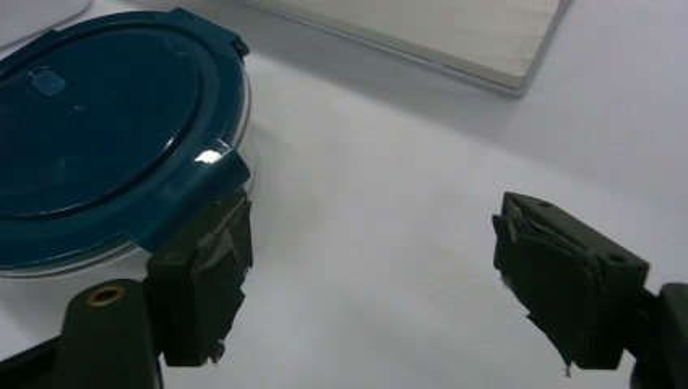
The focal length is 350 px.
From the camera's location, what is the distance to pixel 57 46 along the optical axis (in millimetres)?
184

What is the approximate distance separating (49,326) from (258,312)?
0.110 meters

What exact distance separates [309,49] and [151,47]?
12.3 centimetres

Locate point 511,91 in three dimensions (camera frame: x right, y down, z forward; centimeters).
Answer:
(10.8, -6.6, 22.5)

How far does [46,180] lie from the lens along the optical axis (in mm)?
138

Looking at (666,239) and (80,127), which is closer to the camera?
(80,127)

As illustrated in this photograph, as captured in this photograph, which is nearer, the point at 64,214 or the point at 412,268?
the point at 64,214

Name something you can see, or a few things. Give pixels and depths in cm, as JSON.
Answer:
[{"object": "lid latch", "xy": [190, 195], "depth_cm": 13.4}]

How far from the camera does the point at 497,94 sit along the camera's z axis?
0.229 metres

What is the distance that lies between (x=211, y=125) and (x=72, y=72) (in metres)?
0.086

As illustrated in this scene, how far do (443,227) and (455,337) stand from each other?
0.181 feet

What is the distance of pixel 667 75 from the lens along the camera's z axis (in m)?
0.225

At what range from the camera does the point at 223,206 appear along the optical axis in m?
0.088

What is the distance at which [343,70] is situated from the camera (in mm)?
254

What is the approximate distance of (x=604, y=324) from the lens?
67mm

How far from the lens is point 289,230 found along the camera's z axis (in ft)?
0.644

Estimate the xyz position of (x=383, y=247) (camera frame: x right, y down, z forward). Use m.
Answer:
(0.021, 0.028, 0.186)
